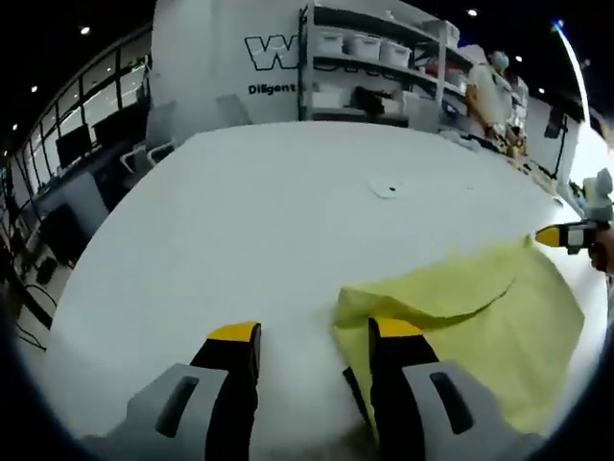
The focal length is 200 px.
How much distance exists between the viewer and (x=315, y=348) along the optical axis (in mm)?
116

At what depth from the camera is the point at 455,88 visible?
1509 mm

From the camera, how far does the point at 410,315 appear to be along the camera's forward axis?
12.0 cm

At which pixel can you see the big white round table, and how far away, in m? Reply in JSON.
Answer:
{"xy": [240, 211], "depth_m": 0.230}

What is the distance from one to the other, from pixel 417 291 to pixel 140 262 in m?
0.266

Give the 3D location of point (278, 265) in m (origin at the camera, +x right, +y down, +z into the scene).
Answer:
(-0.028, 0.030, 0.170)

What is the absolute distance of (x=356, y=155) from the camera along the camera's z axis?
1.306 feet

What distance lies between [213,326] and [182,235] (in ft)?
0.394

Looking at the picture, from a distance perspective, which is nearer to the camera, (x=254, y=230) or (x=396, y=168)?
(x=254, y=230)

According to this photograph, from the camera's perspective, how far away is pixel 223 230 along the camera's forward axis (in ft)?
0.668

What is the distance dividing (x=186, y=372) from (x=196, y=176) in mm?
346

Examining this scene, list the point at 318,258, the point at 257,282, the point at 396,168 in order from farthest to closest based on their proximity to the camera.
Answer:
the point at 396,168, the point at 318,258, the point at 257,282

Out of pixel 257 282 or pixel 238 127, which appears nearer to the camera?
pixel 257 282

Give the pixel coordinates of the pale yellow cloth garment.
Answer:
[480,317]

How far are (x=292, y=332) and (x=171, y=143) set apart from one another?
1.648 meters

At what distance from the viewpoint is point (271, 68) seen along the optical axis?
5.553ft

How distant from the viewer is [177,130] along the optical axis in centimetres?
157.4

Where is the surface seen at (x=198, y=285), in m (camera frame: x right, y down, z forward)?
(-0.095, 0.046, 0.148)

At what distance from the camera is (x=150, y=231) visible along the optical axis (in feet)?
0.645
